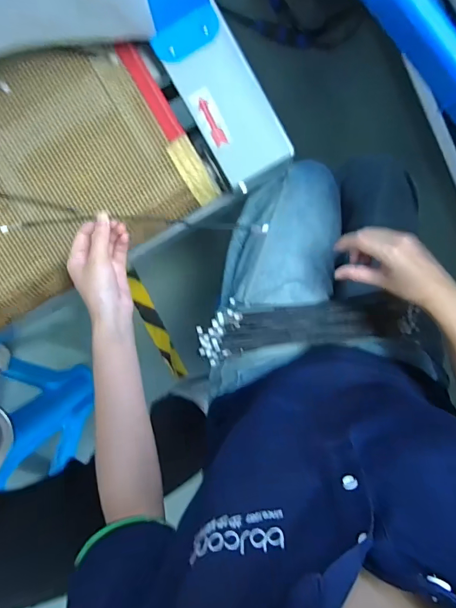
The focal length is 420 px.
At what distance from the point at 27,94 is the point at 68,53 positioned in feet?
0.223

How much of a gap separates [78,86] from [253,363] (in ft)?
1.326

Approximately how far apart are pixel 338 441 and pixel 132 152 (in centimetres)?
39.4

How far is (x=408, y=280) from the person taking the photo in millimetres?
427

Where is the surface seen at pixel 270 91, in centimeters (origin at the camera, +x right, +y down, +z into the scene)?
(12.1, -59.5, 115.0)

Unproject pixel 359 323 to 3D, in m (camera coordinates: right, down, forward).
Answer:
(0.183, 0.027, 0.568)

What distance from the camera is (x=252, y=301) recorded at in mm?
582

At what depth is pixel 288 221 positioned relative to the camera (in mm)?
561

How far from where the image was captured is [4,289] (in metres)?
0.530

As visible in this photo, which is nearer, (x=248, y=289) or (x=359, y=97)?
(x=248, y=289)

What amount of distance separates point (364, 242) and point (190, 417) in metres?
0.587

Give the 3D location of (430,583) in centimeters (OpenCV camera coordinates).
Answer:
(10.2, 14.1, 20.7)

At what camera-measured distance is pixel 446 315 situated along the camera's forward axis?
0.423 meters

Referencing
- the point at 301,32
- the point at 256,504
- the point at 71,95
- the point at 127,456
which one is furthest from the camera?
the point at 301,32

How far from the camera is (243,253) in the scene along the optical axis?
2.046 ft

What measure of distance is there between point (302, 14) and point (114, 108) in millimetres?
740

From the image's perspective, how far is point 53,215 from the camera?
52.4 cm

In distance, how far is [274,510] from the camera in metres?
0.309

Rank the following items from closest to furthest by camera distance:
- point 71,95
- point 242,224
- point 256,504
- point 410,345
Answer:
point 256,504 → point 71,95 → point 410,345 → point 242,224

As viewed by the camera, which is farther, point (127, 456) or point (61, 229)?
point (61, 229)

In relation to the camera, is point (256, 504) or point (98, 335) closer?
point (256, 504)

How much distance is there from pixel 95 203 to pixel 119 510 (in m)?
0.348

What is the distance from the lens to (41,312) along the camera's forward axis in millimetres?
1189
